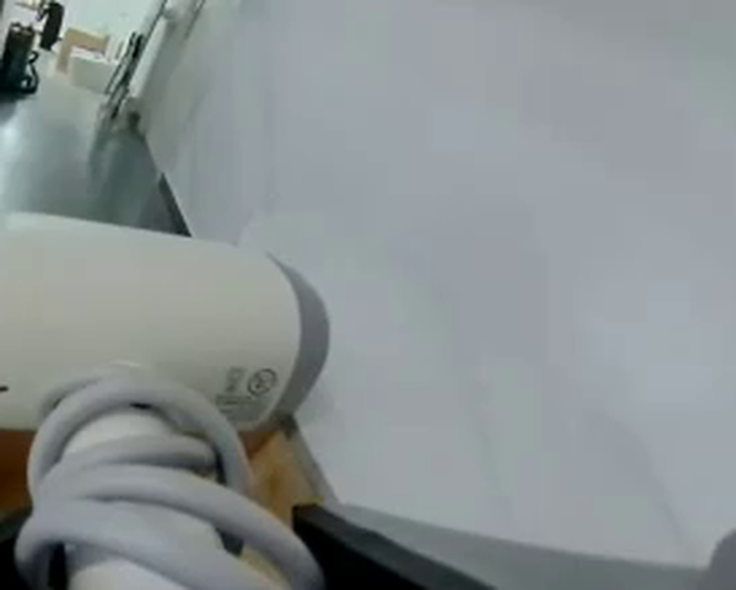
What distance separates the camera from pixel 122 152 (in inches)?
93.02

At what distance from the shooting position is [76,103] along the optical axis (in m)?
2.687

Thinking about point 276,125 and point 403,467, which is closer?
point 403,467

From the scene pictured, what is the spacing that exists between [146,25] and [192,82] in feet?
4.133

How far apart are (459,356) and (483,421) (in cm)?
13.4

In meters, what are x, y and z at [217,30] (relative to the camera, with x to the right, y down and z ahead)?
(-0.778, -1.675, 2.196)

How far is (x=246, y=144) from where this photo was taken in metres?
1.638

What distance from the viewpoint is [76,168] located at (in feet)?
5.947

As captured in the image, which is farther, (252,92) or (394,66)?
(252,92)

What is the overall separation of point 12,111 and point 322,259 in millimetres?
2581

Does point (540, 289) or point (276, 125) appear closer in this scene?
point (540, 289)

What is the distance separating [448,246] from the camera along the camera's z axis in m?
0.941

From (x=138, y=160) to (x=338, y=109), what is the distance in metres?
1.835

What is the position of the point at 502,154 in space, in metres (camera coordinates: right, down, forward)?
(0.292, -0.285, 0.900)

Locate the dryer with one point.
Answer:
(136, 348)

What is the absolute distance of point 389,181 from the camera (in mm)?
1089

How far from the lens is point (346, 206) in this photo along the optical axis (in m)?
1.171

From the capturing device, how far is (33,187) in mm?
1426
